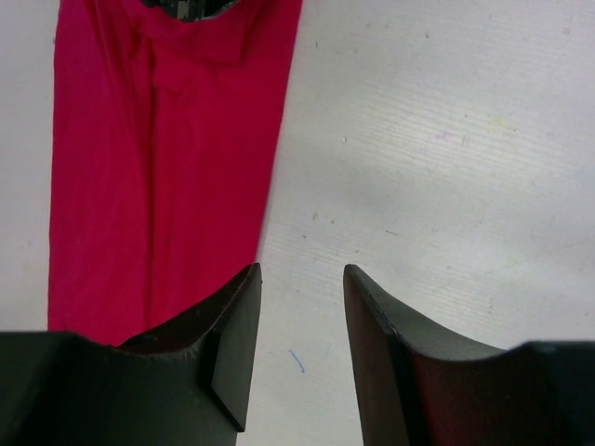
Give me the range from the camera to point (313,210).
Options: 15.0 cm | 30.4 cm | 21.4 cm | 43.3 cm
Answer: 30.4 cm
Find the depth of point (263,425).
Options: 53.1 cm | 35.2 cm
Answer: 35.2 cm
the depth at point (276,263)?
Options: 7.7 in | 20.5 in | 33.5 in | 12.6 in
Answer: 12.6 in
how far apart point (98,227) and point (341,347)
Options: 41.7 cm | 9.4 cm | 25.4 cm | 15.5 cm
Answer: 25.4 cm
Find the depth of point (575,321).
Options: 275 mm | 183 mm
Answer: 275 mm
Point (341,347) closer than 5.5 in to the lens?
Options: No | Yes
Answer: No
